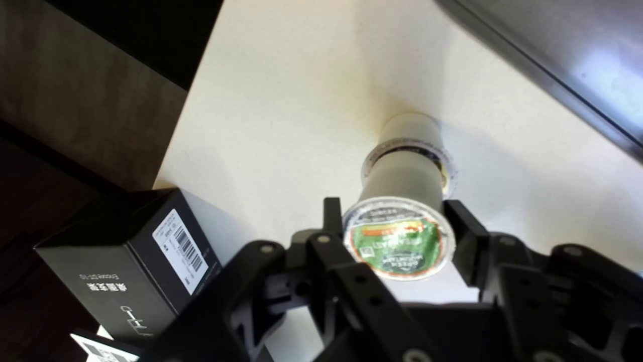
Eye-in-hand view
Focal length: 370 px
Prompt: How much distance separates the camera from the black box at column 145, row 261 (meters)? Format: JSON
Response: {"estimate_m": 0.254}

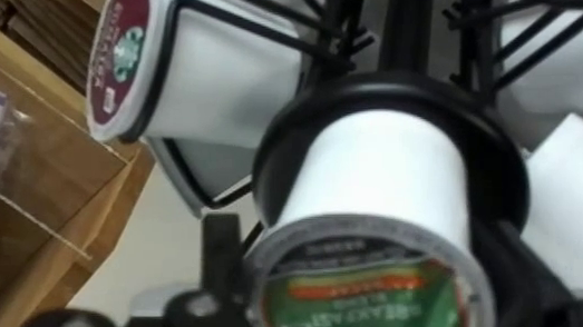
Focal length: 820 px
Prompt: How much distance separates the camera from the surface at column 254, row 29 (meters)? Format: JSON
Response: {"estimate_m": 0.202}

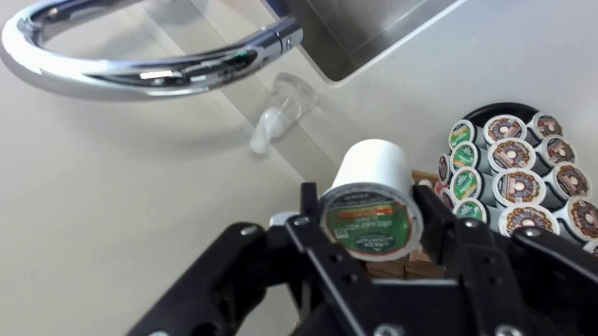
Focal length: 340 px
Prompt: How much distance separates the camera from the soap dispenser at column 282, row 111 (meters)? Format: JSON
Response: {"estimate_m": 0.531}

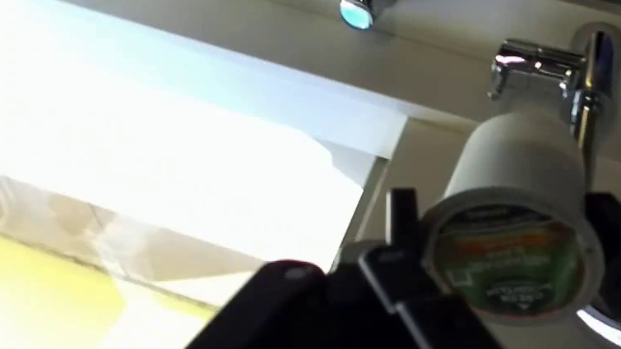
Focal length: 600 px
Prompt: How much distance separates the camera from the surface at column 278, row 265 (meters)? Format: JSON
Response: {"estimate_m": 0.118}

